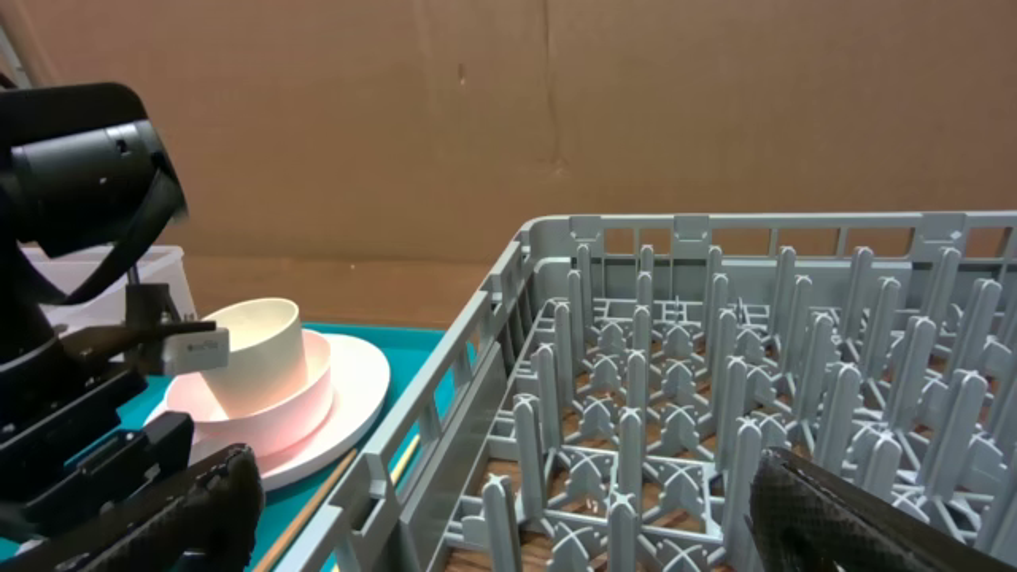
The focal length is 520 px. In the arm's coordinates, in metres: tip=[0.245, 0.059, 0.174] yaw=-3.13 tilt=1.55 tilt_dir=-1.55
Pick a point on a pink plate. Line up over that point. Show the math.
Pink plate: pixel (358, 390)
Spot straight below the gripper: below the picture
Error right in the picture ~ -0.132 m
Error up in the picture ~ 0.253 m
Picture right, in the arm's axes = (cos(yaw), sin(yaw)) = (cos(-3.13), sin(-3.13)) = (-1.000, -0.012)
Picture up, in the arm's axes = (-sin(yaw), cos(yaw)) = (0.012, -1.000)
Move = error right * picture right + error up * picture up = -0.132 * (-1.000, -0.012) + 0.253 * (0.012, -1.000) = (0.135, -0.251) m
Goal = tip + move = (0.245, 0.059) + (0.135, -0.251) = (0.380, -0.192) m
Distance to move = sqrt(0.135**2 + (-0.251)**2) = 0.285 m
Lined up before moving (within 0.02 m)? 0.285 >= 0.02, so no
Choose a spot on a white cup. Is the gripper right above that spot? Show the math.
White cup: pixel (256, 358)
Spot straight below the gripper: below the picture
Error right in the picture ~ -0.177 m
Error up in the picture ~ 0.212 m
Picture right, in the arm's axes = (cos(yaw), sin(yaw)) = (cos(-3.13), sin(-3.13)) = (-1.000, -0.012)
Picture up, in the arm's axes = (-sin(yaw), cos(yaw)) = (0.012, -1.000)
Move = error right * picture right + error up * picture up = -0.177 * (-1.000, -0.012) + 0.212 * (0.012, -1.000) = (0.180, -0.210) m
Goal = tip + move = (0.245, 0.059) + (0.180, -0.210) = (0.425, -0.151) m
Distance to move = sqrt(0.180**2 + (-0.210)**2) = 0.277 m
Lined up (within 0.02 m)? 0.277 >= 0.02, so no
